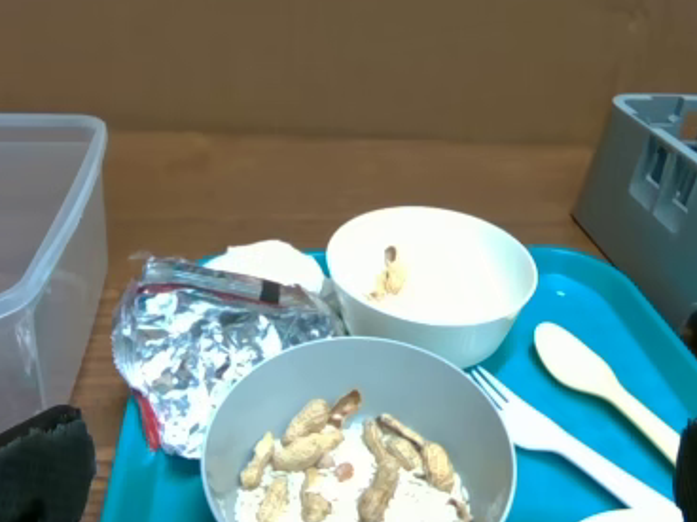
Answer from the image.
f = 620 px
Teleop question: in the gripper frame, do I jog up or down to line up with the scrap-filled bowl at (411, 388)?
down
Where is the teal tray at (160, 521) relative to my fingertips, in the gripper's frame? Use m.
0.092 m to the left, 0.148 m down, 0.101 m forward
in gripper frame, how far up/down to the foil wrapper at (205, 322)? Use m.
0.098 m down
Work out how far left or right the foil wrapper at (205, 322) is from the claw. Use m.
0.085 m to the left
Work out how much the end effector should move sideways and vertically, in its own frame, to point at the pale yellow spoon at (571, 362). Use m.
0.103 m to the right, 0.147 m down
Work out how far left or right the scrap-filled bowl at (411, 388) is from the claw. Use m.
0.012 m to the right
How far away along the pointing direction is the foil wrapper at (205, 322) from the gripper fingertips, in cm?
about 16.9 cm
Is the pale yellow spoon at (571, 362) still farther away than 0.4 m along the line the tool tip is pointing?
no
